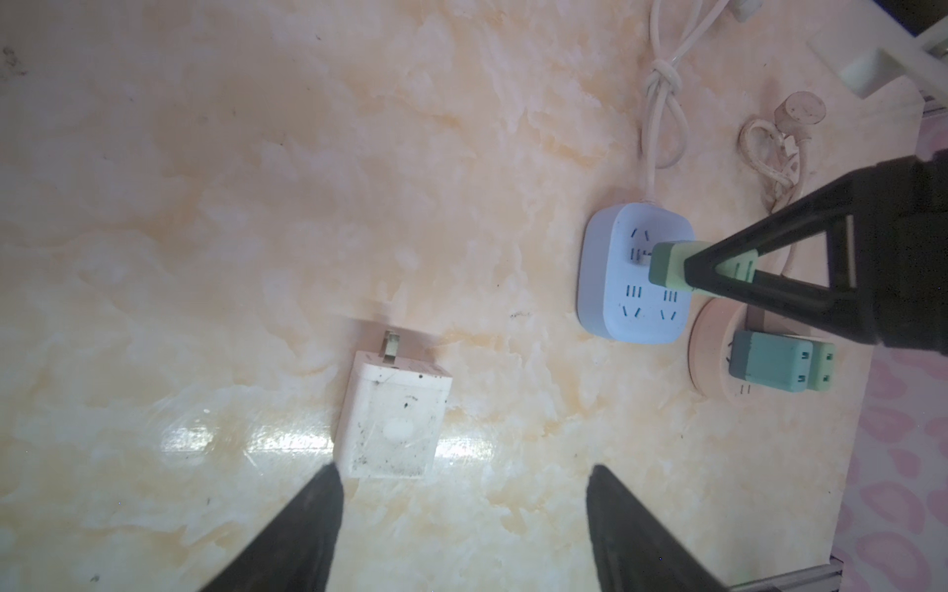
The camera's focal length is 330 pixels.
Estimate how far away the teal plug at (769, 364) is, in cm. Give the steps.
True size ≈ 4.1 cm
Edge pixels: (765, 385), (776, 335)
Size in the image = sqrt((776 - 765)^2 + (385 - 335)^2) = 51 px
Distance from the camera = focal length * true size / size in the image = 330 * 4.1 / 51 = 26.5 cm
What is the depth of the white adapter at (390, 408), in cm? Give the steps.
True size ≈ 5.5 cm
Edge pixels: (344, 398), (442, 421)
Size in the image = sqrt((442 - 344)^2 + (421 - 398)^2) = 101 px
Distance from the camera = focal length * true size / size in the image = 330 * 5.5 / 101 = 18.0 cm
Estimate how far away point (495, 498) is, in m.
0.246
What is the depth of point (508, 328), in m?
0.239
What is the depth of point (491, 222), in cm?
22.7
